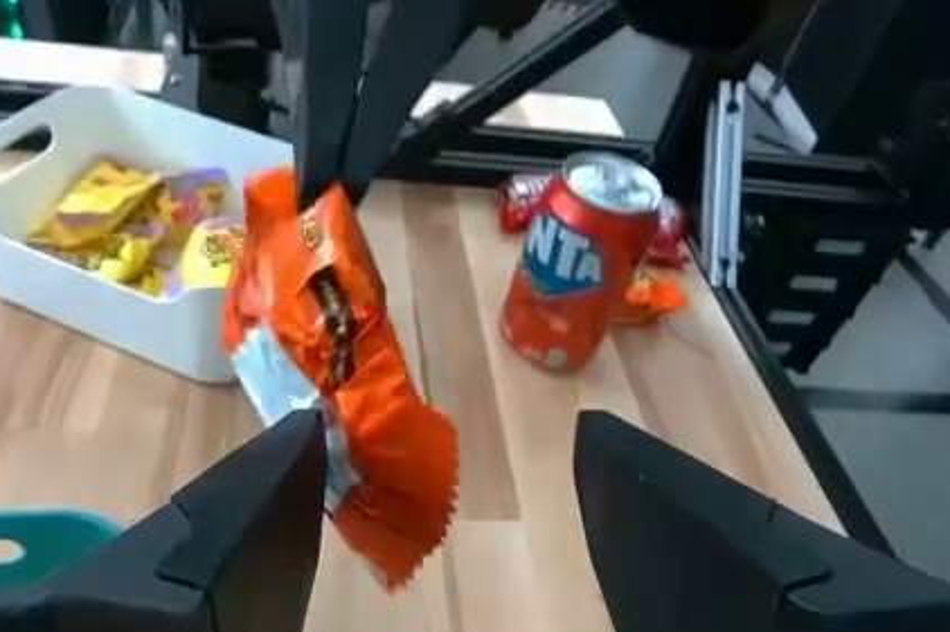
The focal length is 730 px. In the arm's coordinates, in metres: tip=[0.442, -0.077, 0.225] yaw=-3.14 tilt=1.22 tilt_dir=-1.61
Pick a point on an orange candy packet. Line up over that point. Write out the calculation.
Orange candy packet: at (332, 349)
Spot straight below the gripper: (457, 455)
Gap right in the image ≈ -0.020 m
Gap up in the image ≈ 0.008 m
Image right, in the arm's axes = (cos(yaw), sin(yaw)) = (cos(-3.14), sin(-3.14)) = (-1.000, -0.002)
Image up, in the arm's axes = (-sin(yaw), cos(yaw)) = (0.002, -1.000)
Move = gap right × image right + gap up × image up = -0.020 × (-1.000, -0.002) + 0.008 × (0.002, -1.000) = (0.020, -0.008) m
Target = tip + move = (0.442, -0.077) + (0.020, -0.008) = (0.462, -0.085) m
Length of the move = √(0.020² + (-0.008)²) = 0.022 m
Lined up before moving (within 0.02 m)? 0.022 ≥ 0.02, so no
